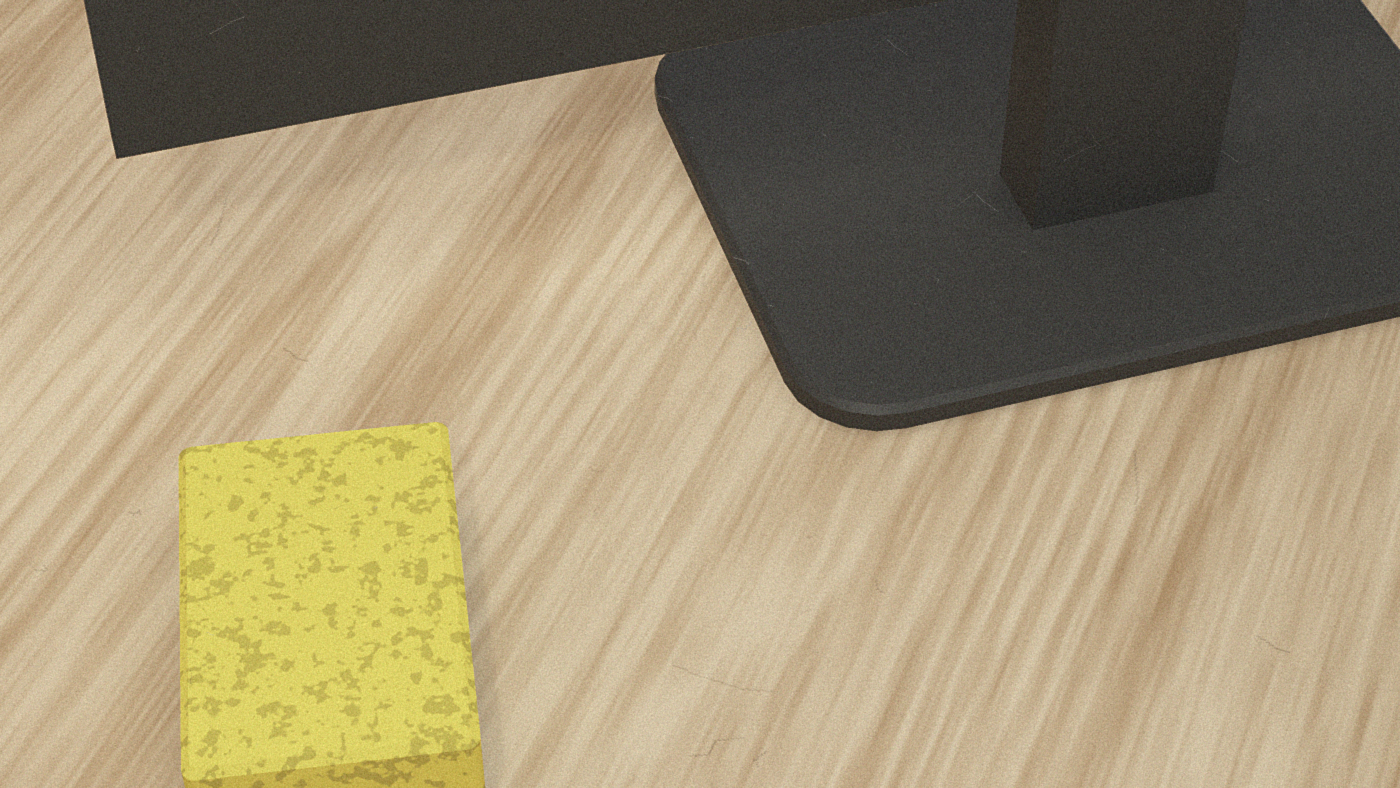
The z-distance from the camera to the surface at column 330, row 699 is 23.8 in.
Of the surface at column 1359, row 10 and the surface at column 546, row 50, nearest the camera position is the surface at column 546, row 50.
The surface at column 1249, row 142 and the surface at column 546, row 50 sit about 8.6 in from each other.
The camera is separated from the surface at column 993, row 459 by 27.6 in.
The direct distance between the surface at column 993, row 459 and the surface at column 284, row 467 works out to 7.3 in.
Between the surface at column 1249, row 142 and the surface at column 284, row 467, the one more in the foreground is the surface at column 284, row 467.
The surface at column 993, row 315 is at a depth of 28.6 in.
